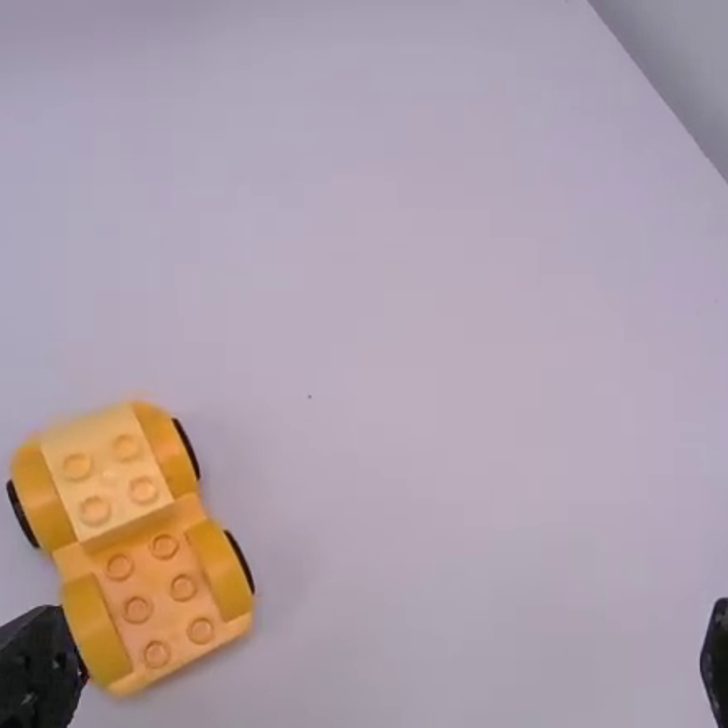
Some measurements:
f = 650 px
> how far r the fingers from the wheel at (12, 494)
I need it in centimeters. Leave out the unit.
17.2
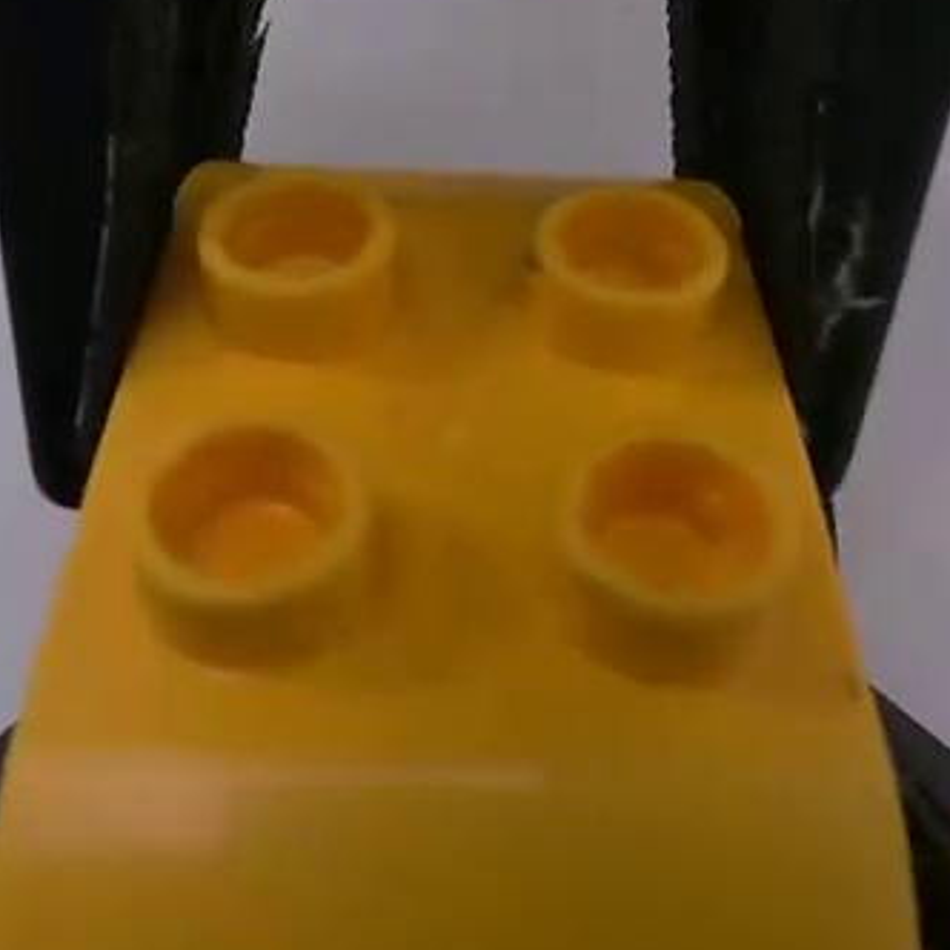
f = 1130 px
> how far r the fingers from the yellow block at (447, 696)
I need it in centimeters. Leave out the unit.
5.0
